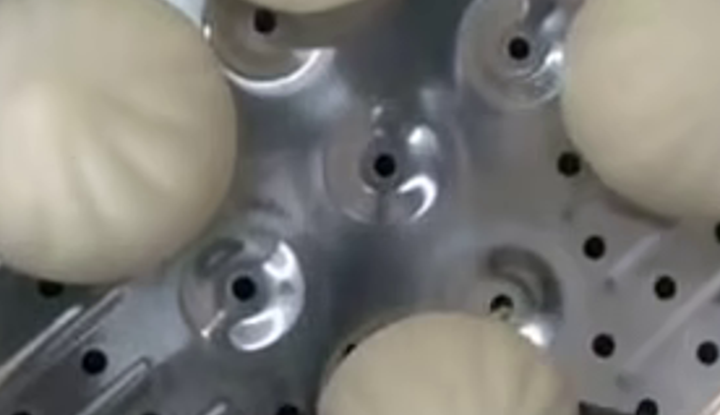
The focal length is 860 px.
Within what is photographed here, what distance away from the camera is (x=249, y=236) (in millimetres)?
239

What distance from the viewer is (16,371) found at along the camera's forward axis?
0.767 ft

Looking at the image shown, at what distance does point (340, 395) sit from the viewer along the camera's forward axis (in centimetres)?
23.5

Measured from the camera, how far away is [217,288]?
23.8cm

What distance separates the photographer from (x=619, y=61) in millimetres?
205

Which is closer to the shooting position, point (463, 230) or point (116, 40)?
point (116, 40)

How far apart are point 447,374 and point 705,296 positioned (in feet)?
0.258

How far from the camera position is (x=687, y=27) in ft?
0.653

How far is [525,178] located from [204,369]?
0.103 meters

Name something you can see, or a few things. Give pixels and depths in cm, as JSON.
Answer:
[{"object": "perforated tray", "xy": [436, 79], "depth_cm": 24.2}]

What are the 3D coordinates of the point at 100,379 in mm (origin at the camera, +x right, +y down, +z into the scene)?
(-70, 47, 236)

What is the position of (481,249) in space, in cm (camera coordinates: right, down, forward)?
(3.4, 1.2, 24.0)

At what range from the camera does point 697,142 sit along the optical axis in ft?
0.665

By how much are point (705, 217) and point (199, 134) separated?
0.131 metres

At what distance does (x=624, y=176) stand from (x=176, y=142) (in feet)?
0.363

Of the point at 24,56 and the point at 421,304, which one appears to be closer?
the point at 24,56

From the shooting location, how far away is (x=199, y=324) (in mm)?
237

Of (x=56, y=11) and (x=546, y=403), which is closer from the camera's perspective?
(x=56, y=11)
